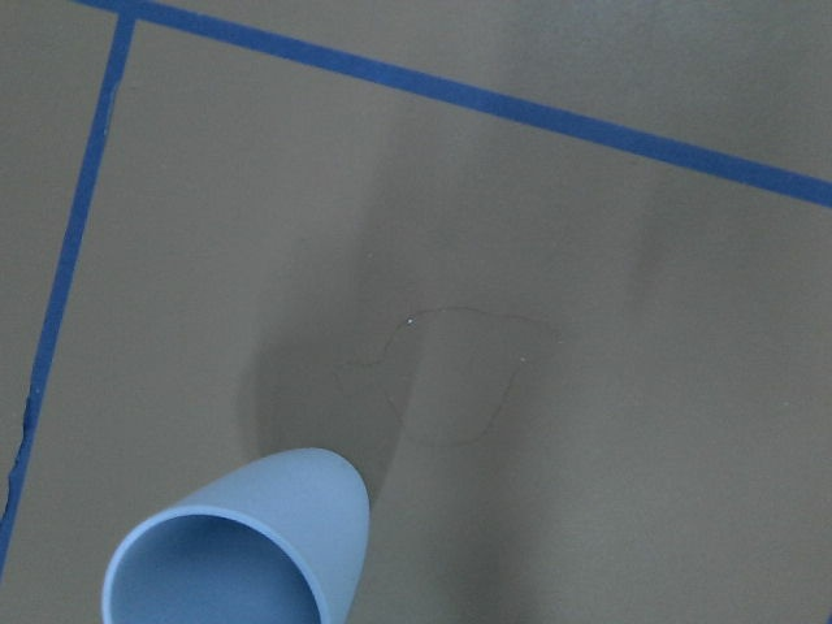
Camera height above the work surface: 28.1 cm.
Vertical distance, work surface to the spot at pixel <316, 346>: 0.0 cm.
